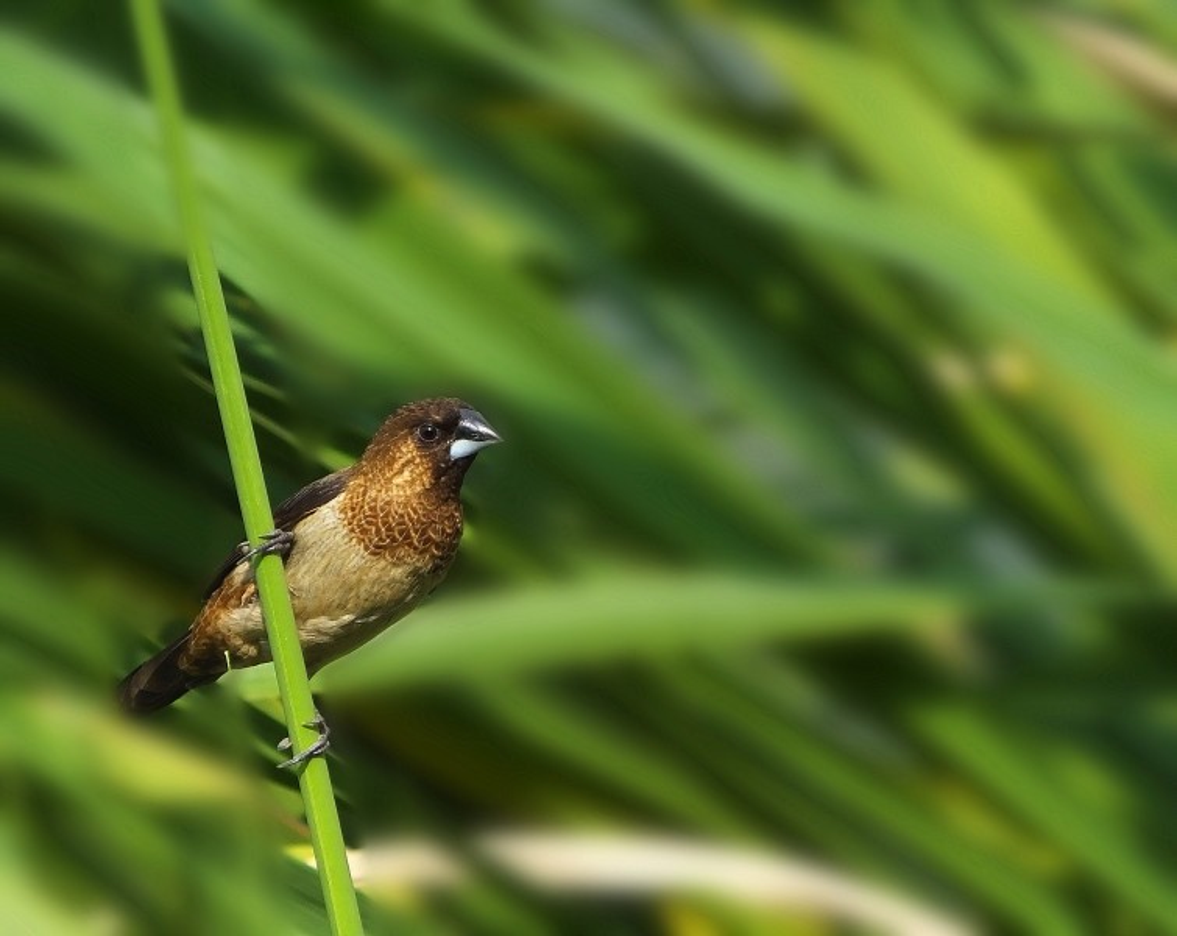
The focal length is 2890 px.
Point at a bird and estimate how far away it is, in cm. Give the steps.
Location: (335, 557)
Edge pixels: (136, 713), (488, 426)
Size in the image = sqrt((488 - 136)^2 + (713 - 426)^2) = 454 px
Actual size ≈ 9.8 cm
Distance = focal length * actual size / size in the image = 2890 * 9.8 / 454 = 62.4 cm
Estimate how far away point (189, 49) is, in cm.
84.3
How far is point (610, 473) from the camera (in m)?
0.825
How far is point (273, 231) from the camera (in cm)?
76.0
